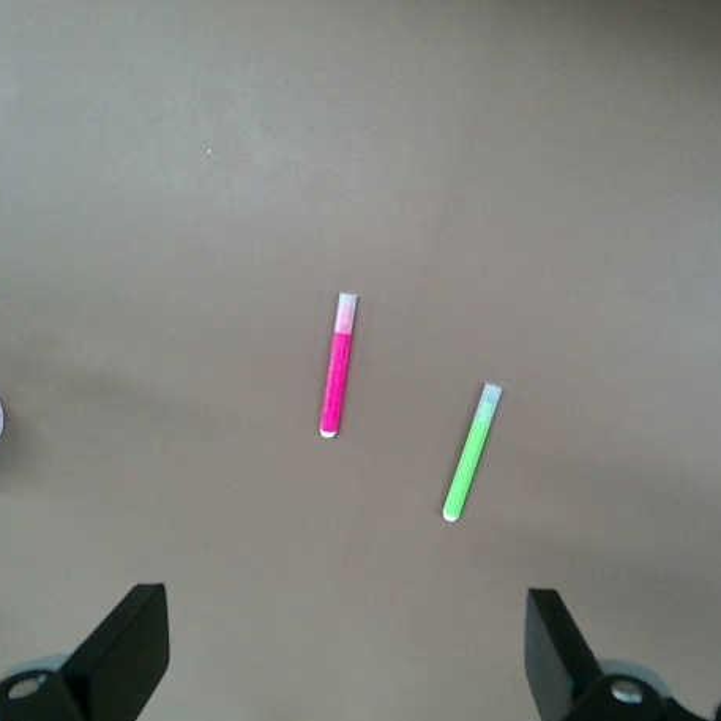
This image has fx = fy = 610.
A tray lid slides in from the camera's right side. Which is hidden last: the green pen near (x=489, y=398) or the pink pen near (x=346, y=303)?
the pink pen
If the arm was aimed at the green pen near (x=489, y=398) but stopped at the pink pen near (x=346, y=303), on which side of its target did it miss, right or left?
left
